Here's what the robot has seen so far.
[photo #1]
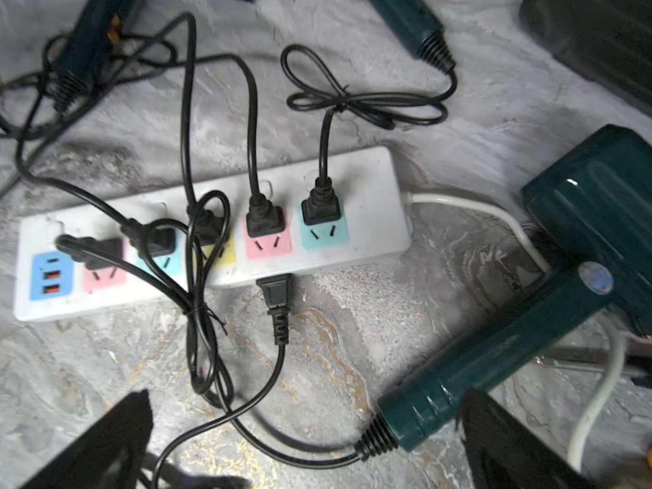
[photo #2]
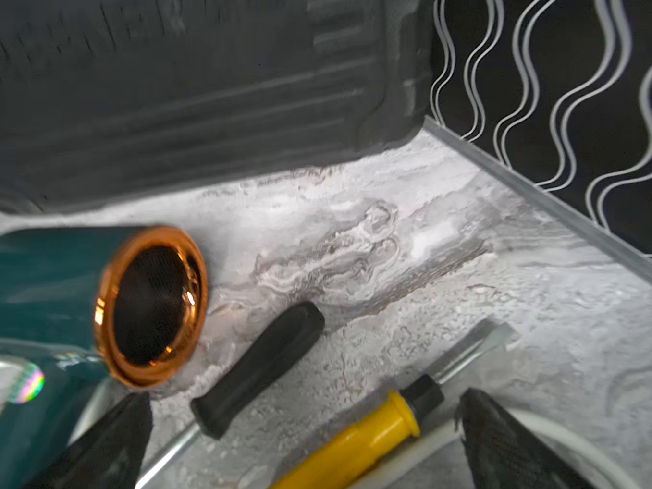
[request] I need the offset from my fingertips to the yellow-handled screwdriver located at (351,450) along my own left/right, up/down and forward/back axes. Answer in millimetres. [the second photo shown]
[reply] 12 mm right / 46 mm down / 18 mm forward.
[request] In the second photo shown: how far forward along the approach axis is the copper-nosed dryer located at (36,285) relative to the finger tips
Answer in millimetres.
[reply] Approximately 56 mm.
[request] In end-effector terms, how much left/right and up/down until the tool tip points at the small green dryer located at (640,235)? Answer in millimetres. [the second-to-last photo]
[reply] 185 mm right / 2 mm up.
